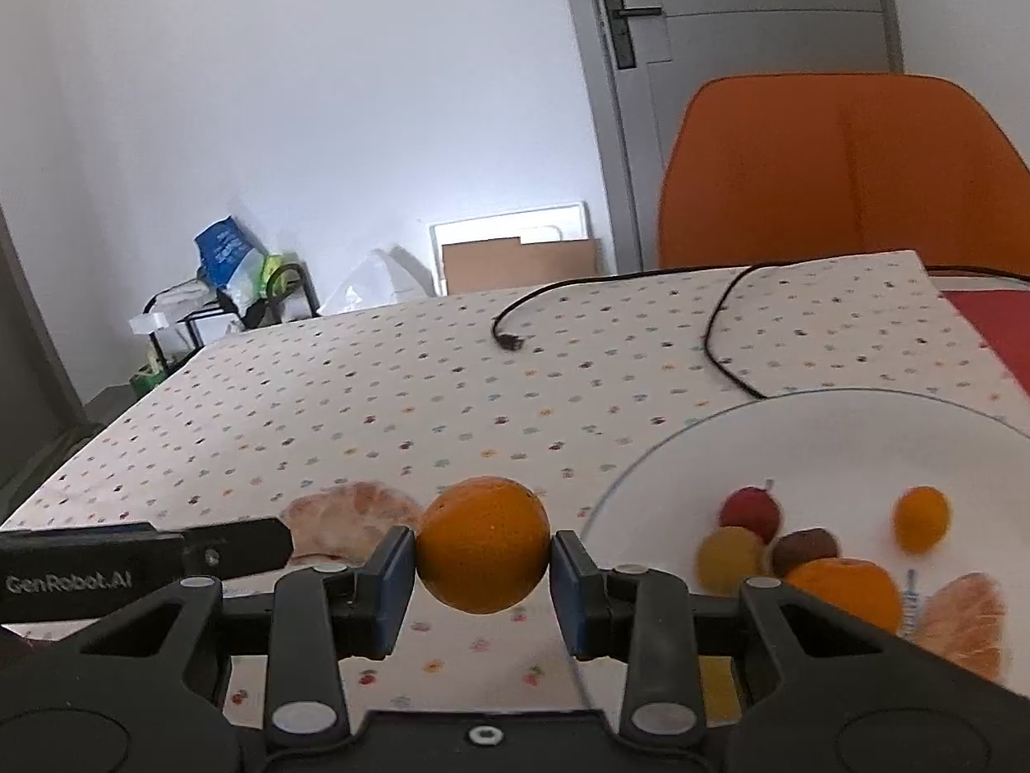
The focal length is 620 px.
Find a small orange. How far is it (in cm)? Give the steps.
Location: (484, 536)
Endpoints: (483, 476), (483, 614)
Apparent size = 614 - 476 = 138 px
Physical size ≈ 3.1 cm
Depth = focal length × physical size / apparent size = 620 × 3.1 / 138 = 13.9 cm
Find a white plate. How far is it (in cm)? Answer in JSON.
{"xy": [839, 454], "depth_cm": 22.6}
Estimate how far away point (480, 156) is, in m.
1.626
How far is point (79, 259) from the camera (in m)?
2.139
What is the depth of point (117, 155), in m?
1.856
